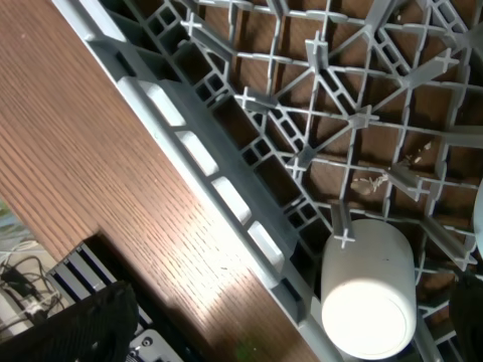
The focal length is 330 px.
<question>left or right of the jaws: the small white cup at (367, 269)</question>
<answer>right</answer>
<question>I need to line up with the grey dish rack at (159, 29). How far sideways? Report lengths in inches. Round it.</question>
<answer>4 to the left</answer>
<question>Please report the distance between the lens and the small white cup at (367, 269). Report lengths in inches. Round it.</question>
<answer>8</answer>
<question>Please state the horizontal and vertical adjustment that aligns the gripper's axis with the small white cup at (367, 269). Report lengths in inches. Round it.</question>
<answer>2 to the right and 3 down</answer>
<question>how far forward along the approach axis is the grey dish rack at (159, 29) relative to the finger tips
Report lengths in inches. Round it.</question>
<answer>9</answer>
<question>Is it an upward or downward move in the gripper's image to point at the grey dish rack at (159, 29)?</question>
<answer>up</answer>
